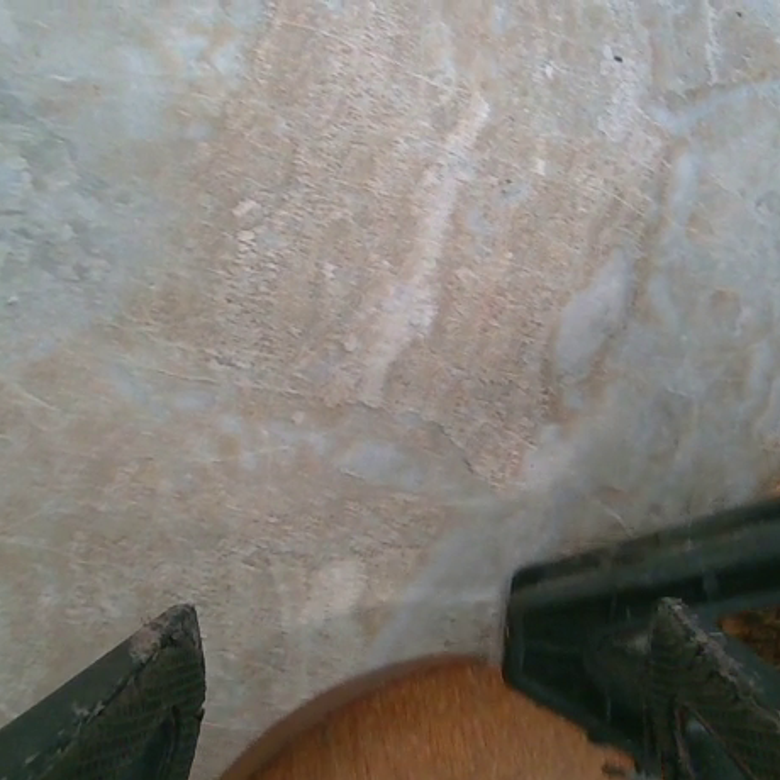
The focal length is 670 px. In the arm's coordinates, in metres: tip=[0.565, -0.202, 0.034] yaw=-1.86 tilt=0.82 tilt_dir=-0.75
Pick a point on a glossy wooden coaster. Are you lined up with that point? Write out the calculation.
Glossy wooden coaster: at (419, 738)
Spot straight below the gripper: (362, 626)
Error right in the image ≈ 0.006 m
Error up in the image ≈ -0.017 m
Image right, in the arm's axes = (cos(yaw), sin(yaw)) = (cos(-1.86), sin(-1.86)) = (-0.285, -0.958)
Image up, in the arm's axes = (-sin(yaw), cos(yaw)) = (0.958, -0.285)
Move = error right × image right + error up × image up = 0.006 × (-0.285, -0.958) + (-0.017) × (0.958, -0.285) = (-0.018, -0.001) m
Goal = tip + move = (0.565, -0.202) + (-0.018, -0.001) = (0.547, -0.203) m
Length of the move = √((-0.018)² + (-0.001)²) = 0.018 m
Lined up (within 0.02 m)? 0.018 < 0.02, so yes
